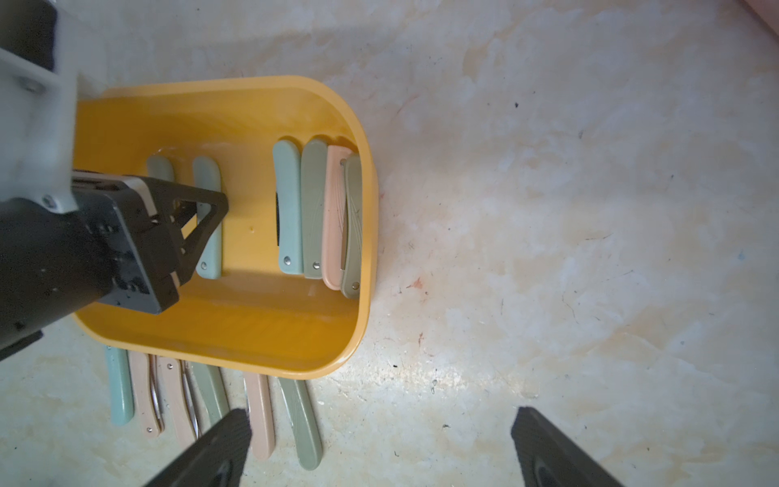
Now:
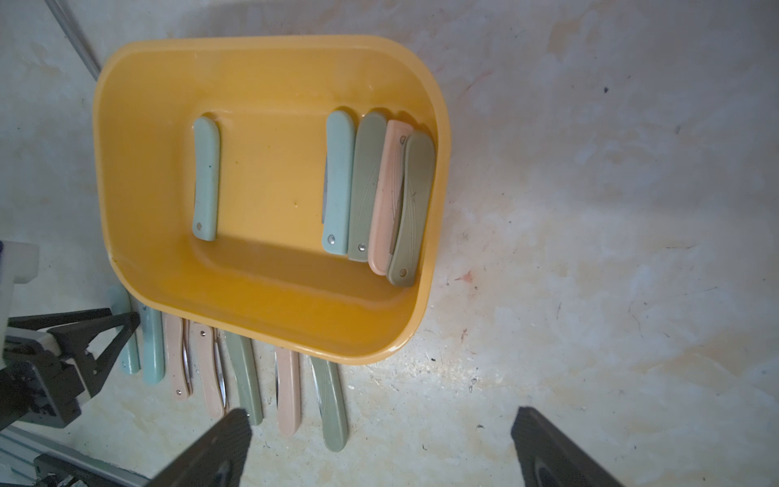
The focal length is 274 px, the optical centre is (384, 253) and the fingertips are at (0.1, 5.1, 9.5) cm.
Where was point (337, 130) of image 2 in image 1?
[283, 158]
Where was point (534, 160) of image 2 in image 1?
[464, 171]
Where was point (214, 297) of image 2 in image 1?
[179, 329]
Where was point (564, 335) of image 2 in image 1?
[510, 329]
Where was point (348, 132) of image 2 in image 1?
[293, 159]
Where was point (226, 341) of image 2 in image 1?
[194, 372]
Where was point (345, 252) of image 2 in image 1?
[301, 271]
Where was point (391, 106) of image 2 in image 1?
[330, 133]
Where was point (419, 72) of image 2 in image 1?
[337, 105]
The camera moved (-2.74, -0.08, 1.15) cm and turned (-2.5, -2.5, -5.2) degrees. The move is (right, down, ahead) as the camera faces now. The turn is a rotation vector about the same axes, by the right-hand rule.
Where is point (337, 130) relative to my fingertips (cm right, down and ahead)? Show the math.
Same point in image 1: (283, 158)
Lens distortion: small
Corrected for the turn = (283, 158) rotated by (2.5, 2.5, 5.2) degrees = (304, 138)
Disparity in x = 304 - 337 = -33 px
Pixels from centre = 304 - 384 = -80 px
Depth = (focal length * move right - pixels from centre * move ahead) / disparity = (274 * (-2.74) - (-80) * 1.15) / (-33) = (-750.76 - (-92)) / (-33) = -658.76 / (-33) = 20.0 cm
Right of the camera: about -3.5 cm
Down from the camera: about -8.4 cm
Offset = (right, down, depth) - fingertips = (-3.5, -8.4, 20.0) - (0.1, 5.1, 9.5) = (-3.6, -13.5, 10.5) cm
Between the fingers? no
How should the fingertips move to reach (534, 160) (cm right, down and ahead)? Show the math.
Same point in image 1: (464, 171)
Lens distortion: small
Corrected for the turn = (464, 171) rotated by (2.5, 2.5, 5.2) degrees = (486, 165)
Disparity in x = 486 - 534 = -48 px
Pixels from centre = 486 - 384 = 102 px
Depth = (focal length * move right - pixels from centre * move ahead) / disparity = (274 * (-2.74) - 102 * 1.15) / (-48) = (-750.76 - 117.3) / (-48) = -868.06 / (-48) = 18.1 cm
Right of the camera: about 10.0 cm
Down from the camera: about -5.7 cm
Offset = (right, down, depth) - fingertips = (10.0, -5.7, 18.1) - (0.1, 5.1, 9.5) = (9.9, -10.8, 8.6) cm
Between the fingers? no
